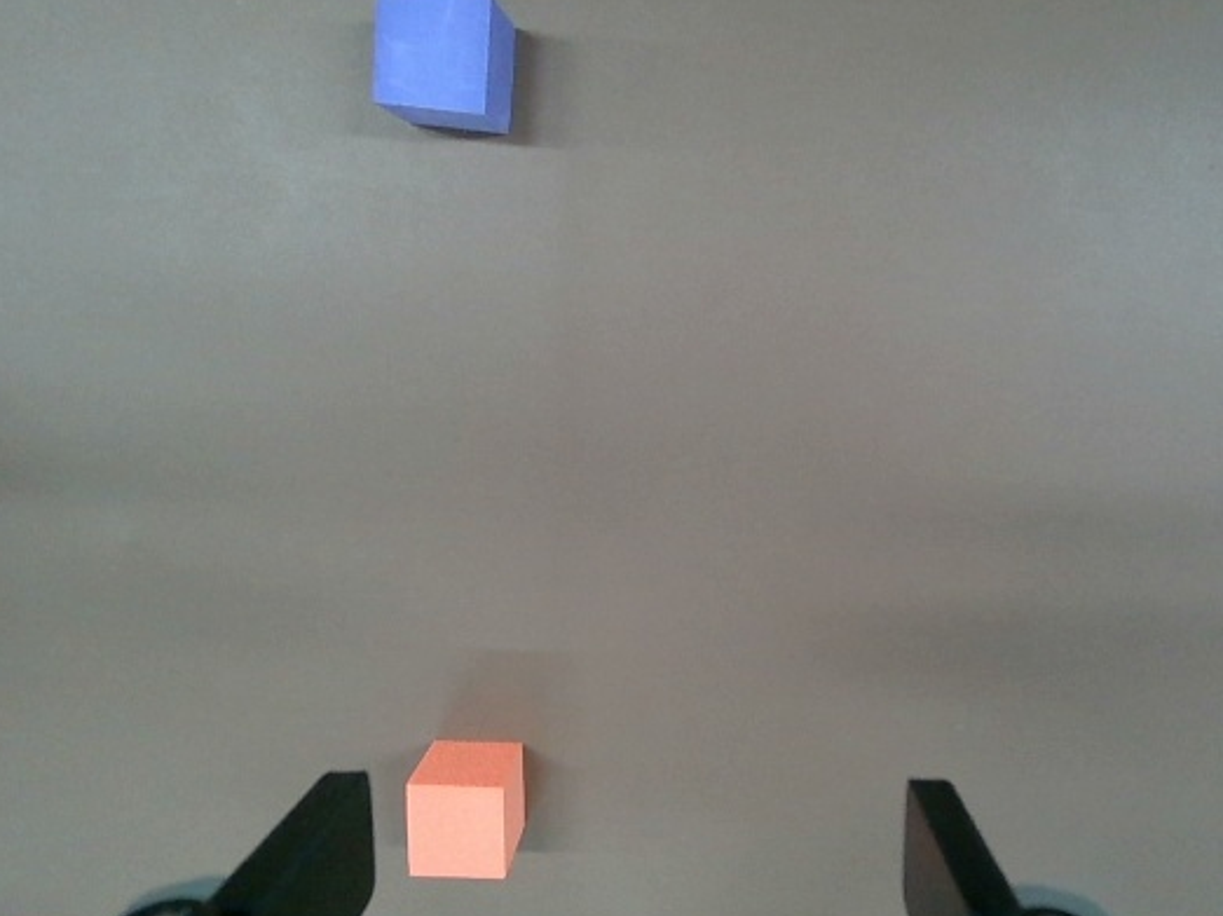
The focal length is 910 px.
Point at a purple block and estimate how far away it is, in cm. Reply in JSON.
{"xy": [446, 57], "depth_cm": 47.2}
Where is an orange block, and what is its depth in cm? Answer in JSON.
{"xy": [467, 809], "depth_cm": 55.4}
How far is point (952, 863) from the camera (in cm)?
12.3
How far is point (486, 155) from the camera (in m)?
0.537
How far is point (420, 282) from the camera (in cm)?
55.0
